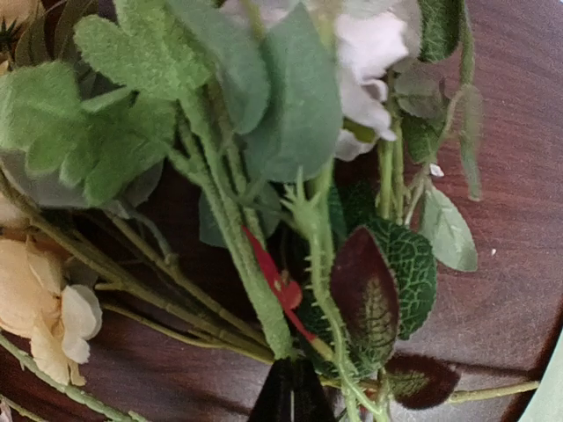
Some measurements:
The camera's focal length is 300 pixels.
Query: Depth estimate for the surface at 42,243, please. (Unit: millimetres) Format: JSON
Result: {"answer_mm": 83}
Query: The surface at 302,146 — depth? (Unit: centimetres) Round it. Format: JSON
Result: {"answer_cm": 7}
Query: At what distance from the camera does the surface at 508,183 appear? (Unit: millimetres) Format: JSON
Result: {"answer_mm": 129}
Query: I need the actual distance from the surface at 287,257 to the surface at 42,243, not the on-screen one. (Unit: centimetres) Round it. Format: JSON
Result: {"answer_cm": 9}
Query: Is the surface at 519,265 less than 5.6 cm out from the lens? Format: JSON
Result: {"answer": false}
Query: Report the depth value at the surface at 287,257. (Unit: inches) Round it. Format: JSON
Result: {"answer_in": 4}
